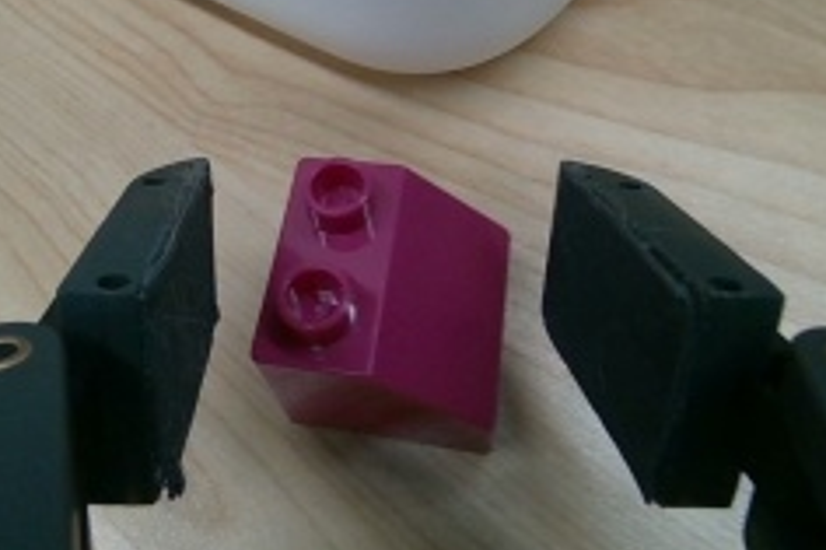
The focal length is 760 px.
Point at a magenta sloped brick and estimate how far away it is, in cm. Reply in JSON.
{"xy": [386, 303], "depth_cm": 9.8}
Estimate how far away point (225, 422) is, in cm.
12.1
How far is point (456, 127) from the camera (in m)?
0.145
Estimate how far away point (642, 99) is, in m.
0.142
